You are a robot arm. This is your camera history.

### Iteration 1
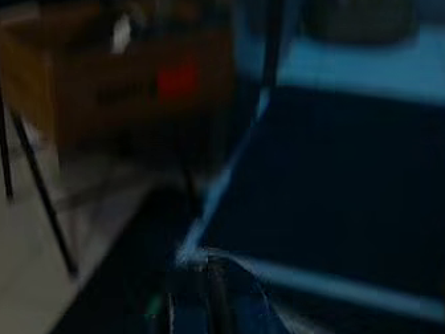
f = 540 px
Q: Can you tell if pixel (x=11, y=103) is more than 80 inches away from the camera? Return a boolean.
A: false
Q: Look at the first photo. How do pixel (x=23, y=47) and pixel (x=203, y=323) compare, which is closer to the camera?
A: pixel (x=203, y=323)
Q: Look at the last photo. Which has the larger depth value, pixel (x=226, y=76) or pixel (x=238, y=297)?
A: pixel (x=226, y=76)

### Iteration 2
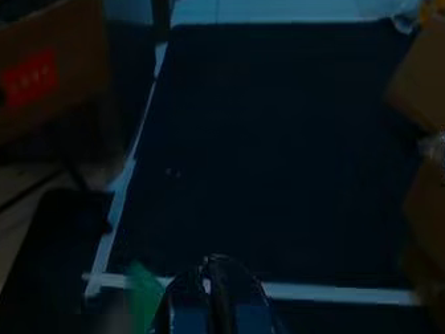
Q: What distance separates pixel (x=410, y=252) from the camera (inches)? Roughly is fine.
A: 42
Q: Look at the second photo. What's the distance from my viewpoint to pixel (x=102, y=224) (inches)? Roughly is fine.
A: 50

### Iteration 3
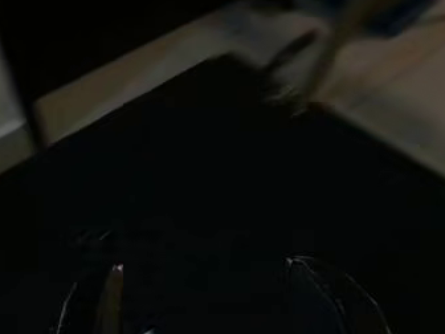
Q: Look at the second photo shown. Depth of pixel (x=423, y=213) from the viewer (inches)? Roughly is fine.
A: 38
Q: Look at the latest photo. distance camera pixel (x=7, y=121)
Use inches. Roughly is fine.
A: 41
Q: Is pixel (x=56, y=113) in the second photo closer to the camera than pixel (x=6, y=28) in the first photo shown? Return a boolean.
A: true
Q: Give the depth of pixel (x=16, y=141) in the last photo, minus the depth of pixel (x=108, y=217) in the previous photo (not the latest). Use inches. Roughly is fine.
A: -8
